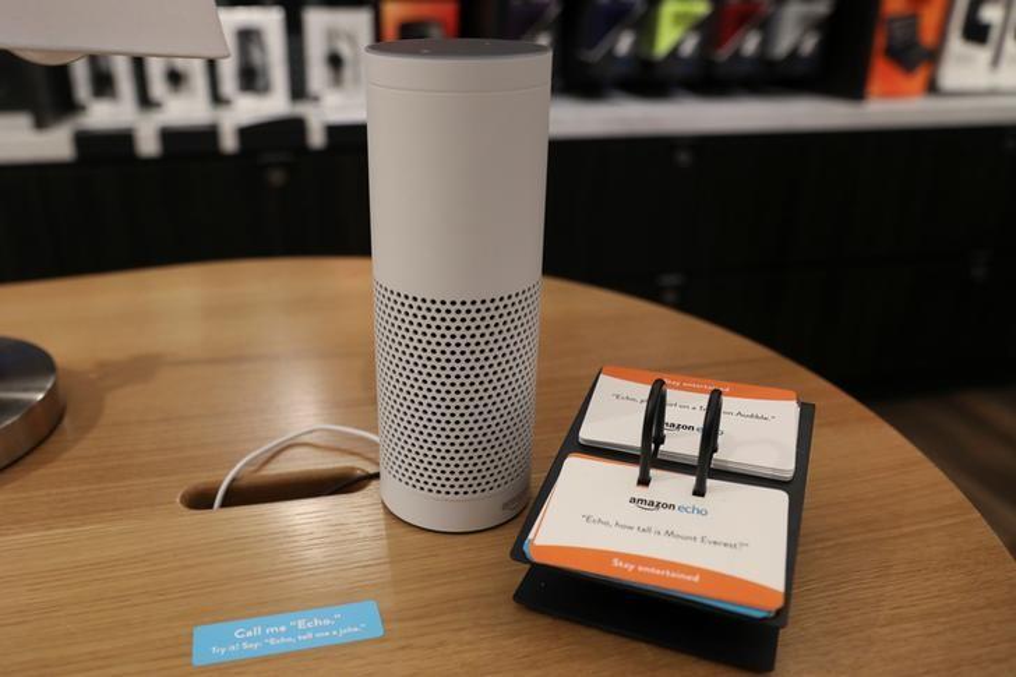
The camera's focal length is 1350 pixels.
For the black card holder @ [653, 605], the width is 12.1 centimetres.
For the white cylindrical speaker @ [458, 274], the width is 7.3 centimetres.
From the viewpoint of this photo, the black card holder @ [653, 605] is 59.9 centimetres away.
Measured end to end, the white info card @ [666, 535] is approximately 10.5 centimetres.
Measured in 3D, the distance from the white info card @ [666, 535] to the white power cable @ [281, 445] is 24.3 centimetres.
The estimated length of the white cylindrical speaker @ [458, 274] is 22.0 centimetres.
